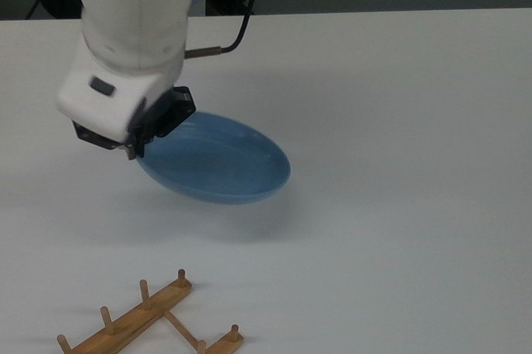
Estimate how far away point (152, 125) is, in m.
0.716
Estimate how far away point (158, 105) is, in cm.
64.7
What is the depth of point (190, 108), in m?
0.720
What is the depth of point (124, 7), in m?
0.495
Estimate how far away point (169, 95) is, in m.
0.651
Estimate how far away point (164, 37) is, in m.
0.543
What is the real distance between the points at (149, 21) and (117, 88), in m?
0.079
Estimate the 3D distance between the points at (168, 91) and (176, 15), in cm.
12.8
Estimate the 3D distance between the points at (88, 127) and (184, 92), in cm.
17.0
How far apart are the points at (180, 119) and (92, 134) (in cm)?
9.6
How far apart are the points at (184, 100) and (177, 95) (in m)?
0.009
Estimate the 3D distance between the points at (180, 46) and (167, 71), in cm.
2.5
